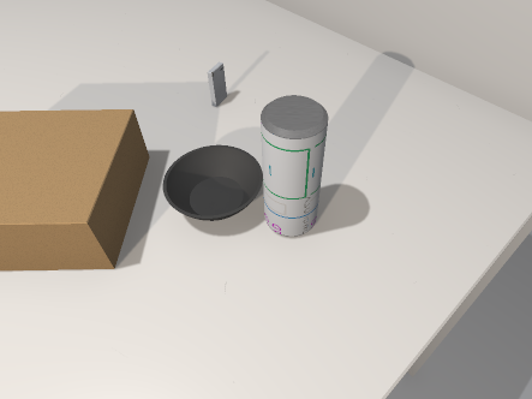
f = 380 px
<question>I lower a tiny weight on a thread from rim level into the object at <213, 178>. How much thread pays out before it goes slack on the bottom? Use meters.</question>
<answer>0.028 meters</answer>
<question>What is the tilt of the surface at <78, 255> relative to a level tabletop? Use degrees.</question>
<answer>90 deg</answer>
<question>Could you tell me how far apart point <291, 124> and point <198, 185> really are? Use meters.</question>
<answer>0.169 meters</answer>
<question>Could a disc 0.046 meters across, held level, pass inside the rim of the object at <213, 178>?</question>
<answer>yes</answer>
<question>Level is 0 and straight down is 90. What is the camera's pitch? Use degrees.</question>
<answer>50 deg</answer>
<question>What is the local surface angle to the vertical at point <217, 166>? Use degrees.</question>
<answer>36 deg</answer>
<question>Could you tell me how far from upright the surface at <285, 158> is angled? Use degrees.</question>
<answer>0 deg</answer>
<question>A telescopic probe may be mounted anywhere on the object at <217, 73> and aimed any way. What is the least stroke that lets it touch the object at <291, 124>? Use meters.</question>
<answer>0.183 meters</answer>
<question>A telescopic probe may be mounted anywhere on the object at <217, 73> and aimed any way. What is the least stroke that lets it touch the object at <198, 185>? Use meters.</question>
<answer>0.114 meters</answer>
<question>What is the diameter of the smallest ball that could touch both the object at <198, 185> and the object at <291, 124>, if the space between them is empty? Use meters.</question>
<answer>0.005 meters</answer>
